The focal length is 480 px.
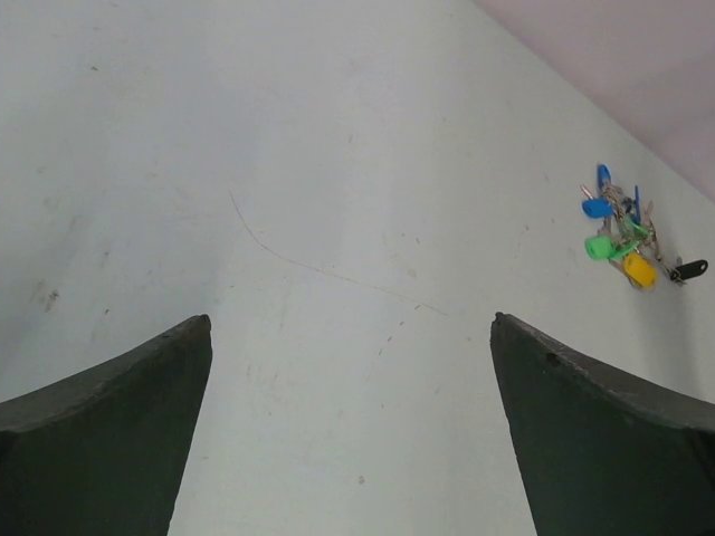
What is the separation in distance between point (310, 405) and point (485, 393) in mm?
133

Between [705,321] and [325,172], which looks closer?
[325,172]

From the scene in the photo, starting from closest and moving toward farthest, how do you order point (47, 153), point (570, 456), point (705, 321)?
point (570, 456) < point (47, 153) < point (705, 321)

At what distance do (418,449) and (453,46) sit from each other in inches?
15.03

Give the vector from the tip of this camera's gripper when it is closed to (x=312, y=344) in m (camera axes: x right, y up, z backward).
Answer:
(-0.022, -0.022, -0.111)

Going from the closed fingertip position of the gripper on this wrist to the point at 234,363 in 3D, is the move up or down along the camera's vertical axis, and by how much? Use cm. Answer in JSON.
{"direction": "down", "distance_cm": 2.7}

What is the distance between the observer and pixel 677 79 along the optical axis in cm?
59.4

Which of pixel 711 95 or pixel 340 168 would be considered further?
pixel 711 95

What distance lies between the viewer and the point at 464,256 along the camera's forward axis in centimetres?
36.1

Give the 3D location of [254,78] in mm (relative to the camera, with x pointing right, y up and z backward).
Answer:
(-66, 121, -307)

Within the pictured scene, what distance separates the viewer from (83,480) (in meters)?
0.079

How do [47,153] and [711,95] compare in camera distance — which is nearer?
[47,153]

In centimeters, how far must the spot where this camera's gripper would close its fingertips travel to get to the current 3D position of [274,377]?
10.7

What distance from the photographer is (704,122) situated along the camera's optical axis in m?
0.641

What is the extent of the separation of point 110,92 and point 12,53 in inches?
1.70

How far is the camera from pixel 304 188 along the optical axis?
0.976ft

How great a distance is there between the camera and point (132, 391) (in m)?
0.096

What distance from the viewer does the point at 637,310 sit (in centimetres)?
48.6

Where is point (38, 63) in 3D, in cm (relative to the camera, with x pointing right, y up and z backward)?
(-15.5, 10.0, -23.1)

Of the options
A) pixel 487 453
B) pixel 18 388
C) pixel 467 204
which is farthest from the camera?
pixel 467 204

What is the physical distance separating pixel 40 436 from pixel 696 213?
0.832 m

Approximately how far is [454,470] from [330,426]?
8.8 cm

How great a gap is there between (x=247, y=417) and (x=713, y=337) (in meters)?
0.587

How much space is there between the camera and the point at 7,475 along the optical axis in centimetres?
6.2

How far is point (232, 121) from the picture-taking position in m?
0.285

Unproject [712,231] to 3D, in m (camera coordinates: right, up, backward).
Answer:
(0.522, 0.053, -0.703)

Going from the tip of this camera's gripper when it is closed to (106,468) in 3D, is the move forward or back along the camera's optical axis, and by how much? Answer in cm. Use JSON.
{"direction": "back", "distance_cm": 6.3}
